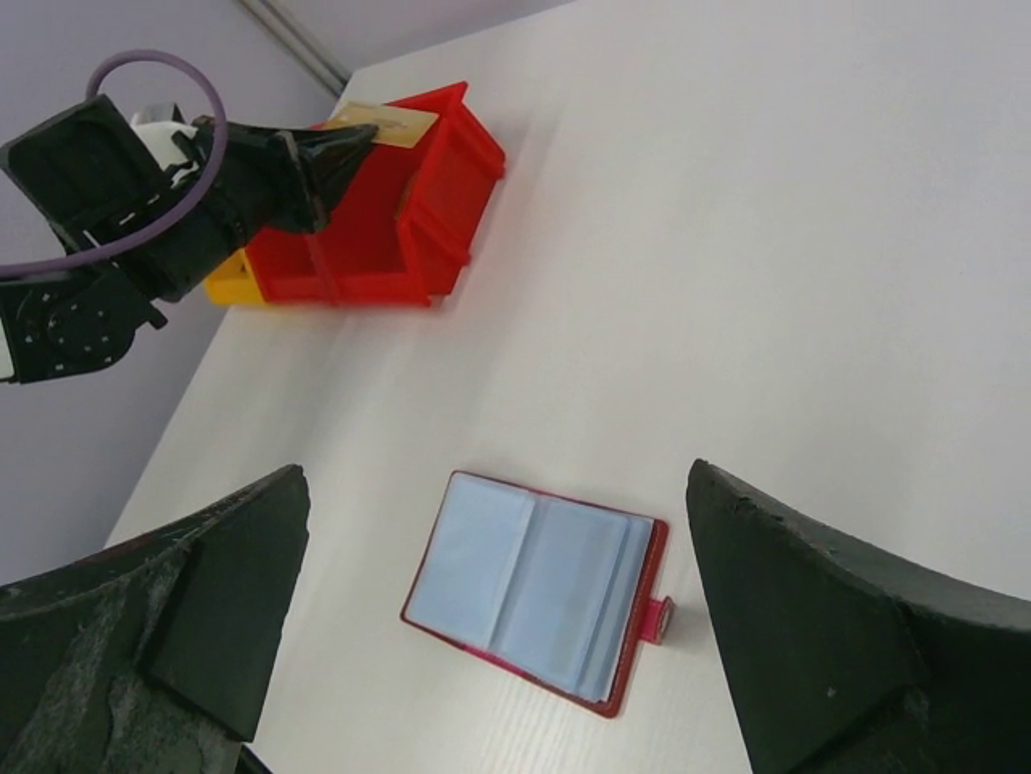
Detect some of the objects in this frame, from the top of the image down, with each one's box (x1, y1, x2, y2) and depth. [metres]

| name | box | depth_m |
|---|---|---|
| red plastic bin | [246, 82, 504, 306] | 0.473 |
| open notebook | [401, 472, 669, 716] | 0.356 |

